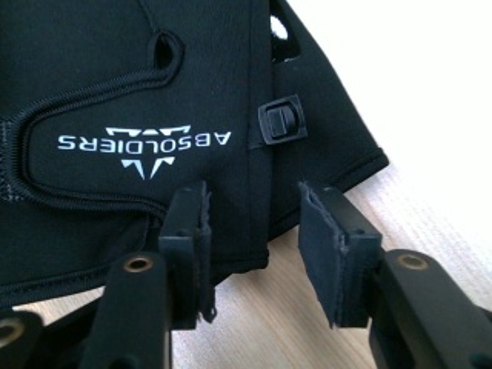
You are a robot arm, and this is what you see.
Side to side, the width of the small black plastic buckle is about 13 mm.
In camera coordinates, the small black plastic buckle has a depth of 94 mm.
